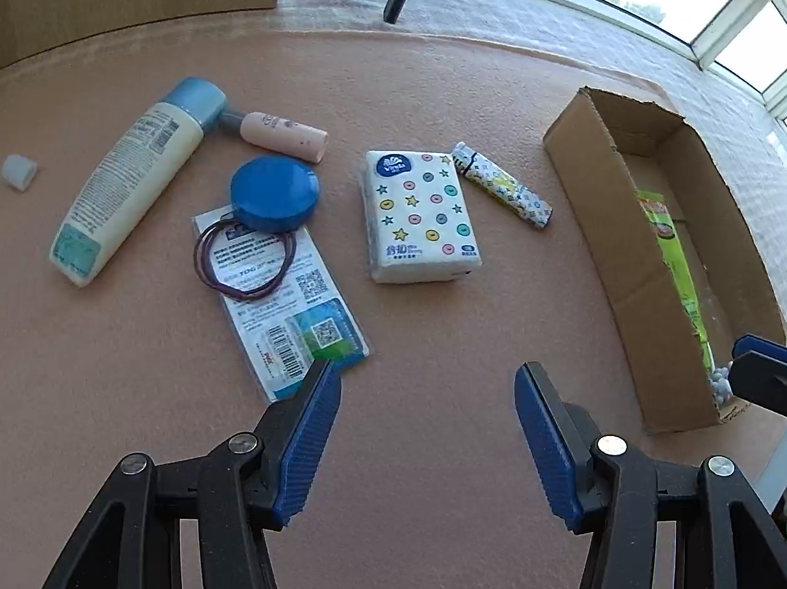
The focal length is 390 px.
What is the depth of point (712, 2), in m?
0.583
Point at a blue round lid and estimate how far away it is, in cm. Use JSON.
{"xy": [274, 192], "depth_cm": 19.6}
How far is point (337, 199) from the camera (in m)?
0.229
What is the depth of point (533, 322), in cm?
23.6
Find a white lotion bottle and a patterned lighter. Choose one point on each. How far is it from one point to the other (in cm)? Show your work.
White lotion bottle: pixel (136, 169), depth ≈ 16.7 cm
Patterned lighter: pixel (473, 166), depth ≈ 26.1 cm
Offset in the image plane ≈ 19.0 cm
Depth offset = 26.1 - 16.7 = 9.4 cm
Total distance = √(offset in the image plane² + depth offset²) = √(19.0² + 9.4²) = 21.2 cm
